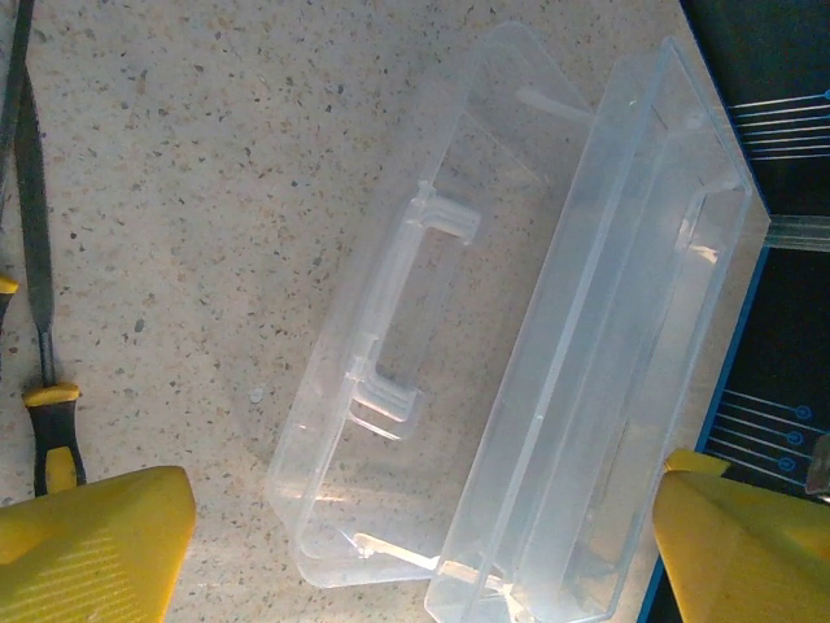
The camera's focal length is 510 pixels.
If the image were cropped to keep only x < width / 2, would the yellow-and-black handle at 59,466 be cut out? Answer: no
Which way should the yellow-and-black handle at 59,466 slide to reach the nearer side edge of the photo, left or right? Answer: left
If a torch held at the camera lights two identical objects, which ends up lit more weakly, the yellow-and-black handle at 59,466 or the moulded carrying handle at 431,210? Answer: the moulded carrying handle
